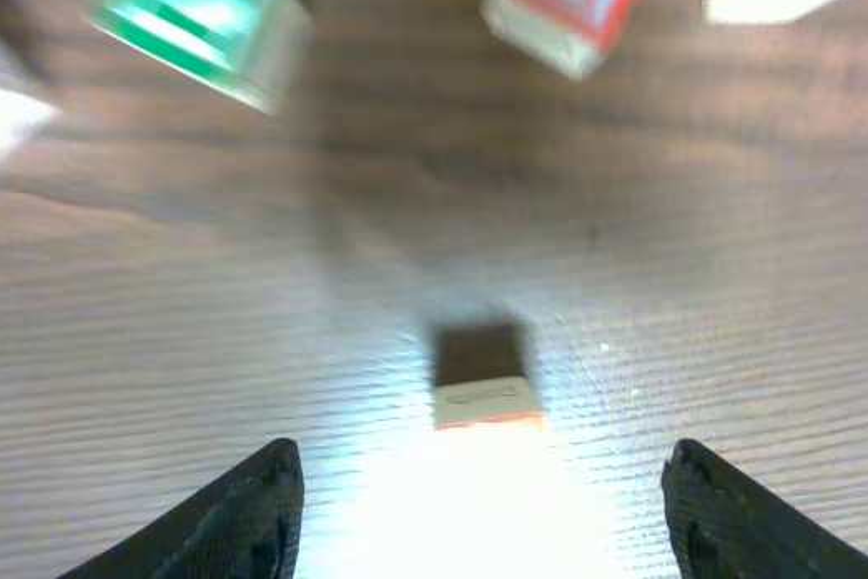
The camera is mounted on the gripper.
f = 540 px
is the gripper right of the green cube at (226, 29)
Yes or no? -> Yes.
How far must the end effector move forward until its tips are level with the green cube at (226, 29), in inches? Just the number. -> 2.3
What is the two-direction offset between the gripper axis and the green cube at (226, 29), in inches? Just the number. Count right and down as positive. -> -2.1, -2.8
